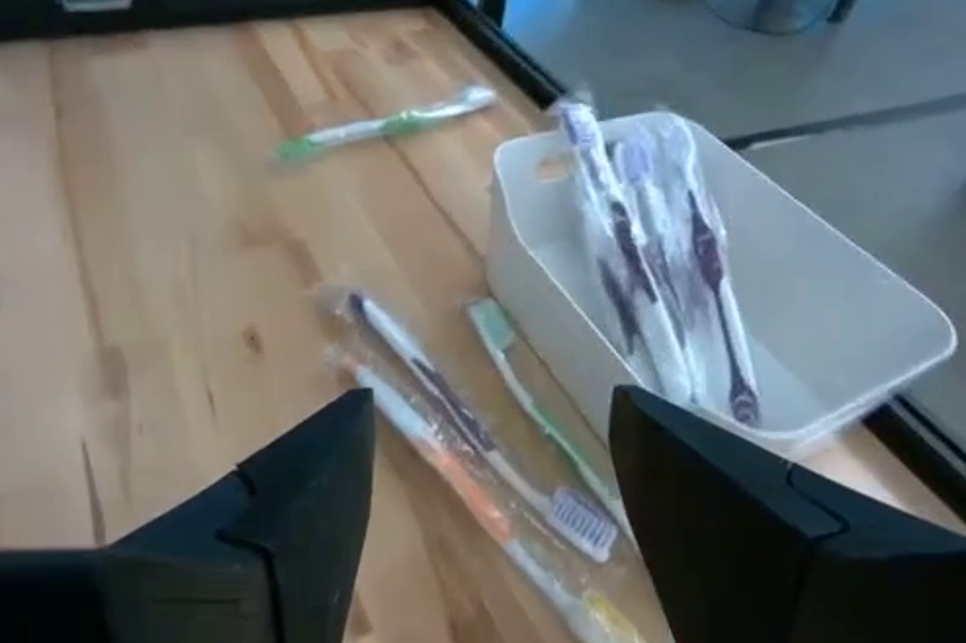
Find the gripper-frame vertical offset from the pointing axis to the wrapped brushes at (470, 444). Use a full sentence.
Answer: The up/down offset of the wrapped brushes at (470, 444) from the tool axis, in the gripper's own frame, is 4.2 inches down.
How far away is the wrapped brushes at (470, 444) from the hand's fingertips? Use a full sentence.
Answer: The distance from the fingertips to the wrapped brushes at (470, 444) is 7.6 inches.
